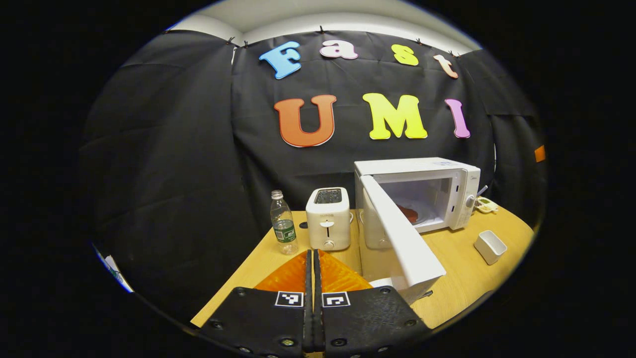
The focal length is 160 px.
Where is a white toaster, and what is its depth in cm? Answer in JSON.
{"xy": [328, 204], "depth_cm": 41.1}
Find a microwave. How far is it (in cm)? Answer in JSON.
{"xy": [416, 192], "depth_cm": 55.1}
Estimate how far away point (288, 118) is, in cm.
68.9
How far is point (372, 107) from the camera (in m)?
0.672
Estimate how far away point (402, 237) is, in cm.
11.3
